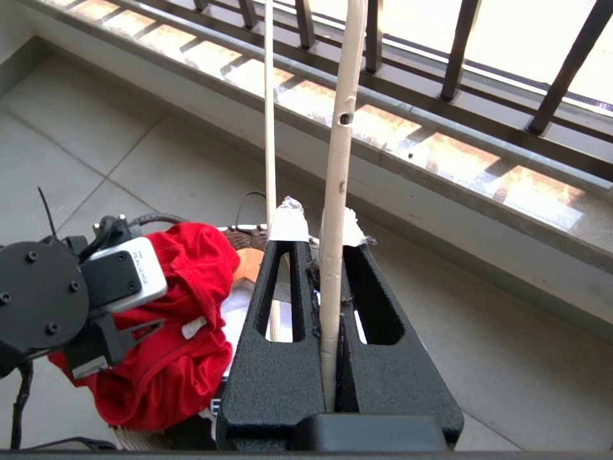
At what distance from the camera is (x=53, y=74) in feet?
4.183

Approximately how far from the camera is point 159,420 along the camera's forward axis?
42.3 cm

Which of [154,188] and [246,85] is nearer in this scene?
[246,85]

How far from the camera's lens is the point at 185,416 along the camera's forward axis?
1.388 feet

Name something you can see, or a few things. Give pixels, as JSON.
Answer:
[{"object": "cream wire hanger", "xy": [340, 147]}]

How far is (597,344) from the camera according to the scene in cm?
73.4

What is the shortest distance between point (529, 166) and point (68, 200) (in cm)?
104.4

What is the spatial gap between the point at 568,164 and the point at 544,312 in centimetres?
32.3

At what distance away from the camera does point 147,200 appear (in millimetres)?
1013

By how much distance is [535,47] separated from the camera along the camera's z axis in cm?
54.1

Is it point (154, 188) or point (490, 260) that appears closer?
point (490, 260)

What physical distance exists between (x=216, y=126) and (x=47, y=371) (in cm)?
66.6

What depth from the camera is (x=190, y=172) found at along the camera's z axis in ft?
3.370

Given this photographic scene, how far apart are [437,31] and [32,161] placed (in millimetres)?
1111

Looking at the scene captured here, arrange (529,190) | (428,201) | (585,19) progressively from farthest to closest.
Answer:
(428,201)
(529,190)
(585,19)

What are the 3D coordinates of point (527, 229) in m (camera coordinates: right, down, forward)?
(0.300, -0.001, 0.588)

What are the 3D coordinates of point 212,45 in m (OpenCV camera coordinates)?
(-0.188, -0.369, 0.818)

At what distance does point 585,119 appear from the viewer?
1.838 ft
